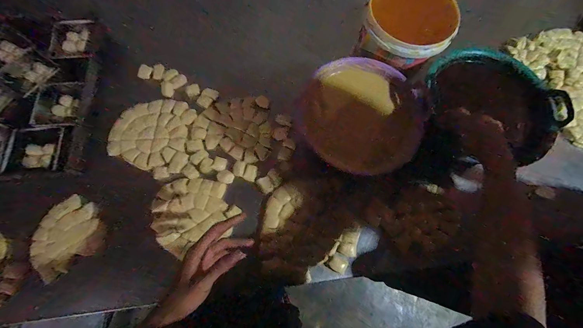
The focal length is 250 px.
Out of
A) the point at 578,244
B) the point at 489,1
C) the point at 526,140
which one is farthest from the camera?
the point at 489,1

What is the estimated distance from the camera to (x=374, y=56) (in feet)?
2.028

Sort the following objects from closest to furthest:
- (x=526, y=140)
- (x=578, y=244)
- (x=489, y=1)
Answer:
(x=526, y=140), (x=578, y=244), (x=489, y=1)

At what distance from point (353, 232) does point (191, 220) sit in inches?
14.81

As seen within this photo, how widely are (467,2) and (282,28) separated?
37.82 inches

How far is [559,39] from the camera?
2.436 ft

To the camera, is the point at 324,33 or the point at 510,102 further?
the point at 324,33

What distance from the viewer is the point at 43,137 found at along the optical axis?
1.959 ft

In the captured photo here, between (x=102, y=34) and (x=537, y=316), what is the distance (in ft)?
3.437

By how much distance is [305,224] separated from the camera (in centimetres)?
58.1

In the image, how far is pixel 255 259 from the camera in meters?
0.544

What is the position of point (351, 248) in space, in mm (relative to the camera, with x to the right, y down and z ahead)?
(138, 195, 580)

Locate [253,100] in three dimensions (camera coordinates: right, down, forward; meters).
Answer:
(-0.103, -0.172, 0.674)

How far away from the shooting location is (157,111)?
64.7cm

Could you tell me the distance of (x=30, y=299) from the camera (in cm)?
51.5

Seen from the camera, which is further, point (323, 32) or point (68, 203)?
point (323, 32)

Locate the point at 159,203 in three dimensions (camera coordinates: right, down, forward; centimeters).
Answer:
(-30.5, 9.1, 57.9)

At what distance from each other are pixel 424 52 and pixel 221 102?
0.506m

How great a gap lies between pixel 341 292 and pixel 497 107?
122.6 cm

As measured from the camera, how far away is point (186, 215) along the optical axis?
0.579 metres

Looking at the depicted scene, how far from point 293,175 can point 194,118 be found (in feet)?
0.978

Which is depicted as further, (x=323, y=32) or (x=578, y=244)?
(x=323, y=32)

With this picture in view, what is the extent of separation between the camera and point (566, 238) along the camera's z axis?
68.7 cm
